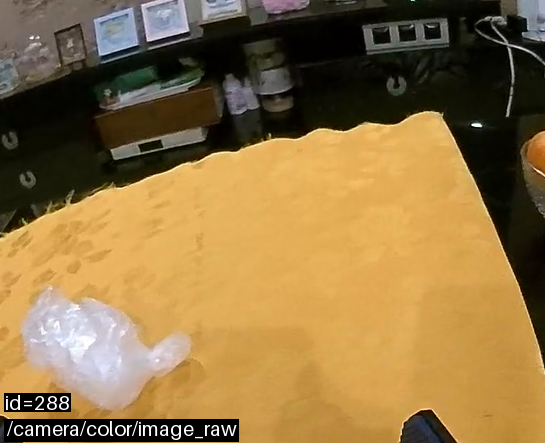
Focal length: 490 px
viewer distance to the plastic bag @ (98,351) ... 28 cm
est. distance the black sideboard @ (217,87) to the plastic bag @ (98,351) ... 120 cm
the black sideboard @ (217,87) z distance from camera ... 139 cm
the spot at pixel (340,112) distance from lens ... 125 cm
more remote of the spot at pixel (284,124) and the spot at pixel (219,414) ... the spot at pixel (284,124)
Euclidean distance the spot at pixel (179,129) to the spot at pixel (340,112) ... 46 cm
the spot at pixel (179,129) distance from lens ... 137 cm
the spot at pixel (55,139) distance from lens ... 131 cm
